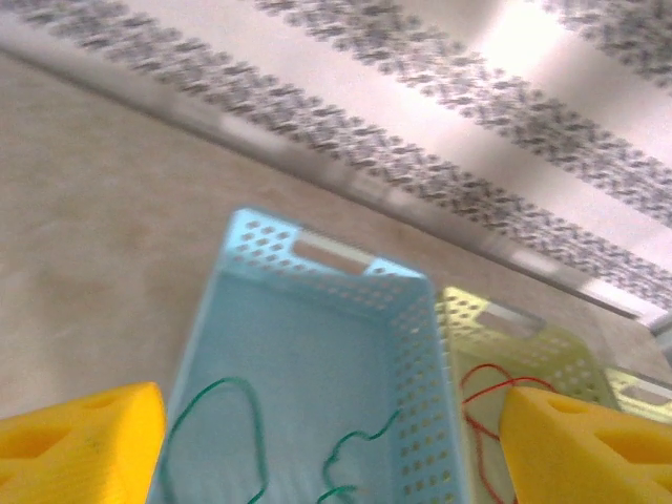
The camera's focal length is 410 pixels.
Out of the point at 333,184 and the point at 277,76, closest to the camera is the point at 277,76.
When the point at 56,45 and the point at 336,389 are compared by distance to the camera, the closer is the point at 336,389.
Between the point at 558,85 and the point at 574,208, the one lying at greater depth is the point at 574,208.
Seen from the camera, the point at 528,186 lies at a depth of 592 mm.
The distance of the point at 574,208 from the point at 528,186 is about 90 mm.
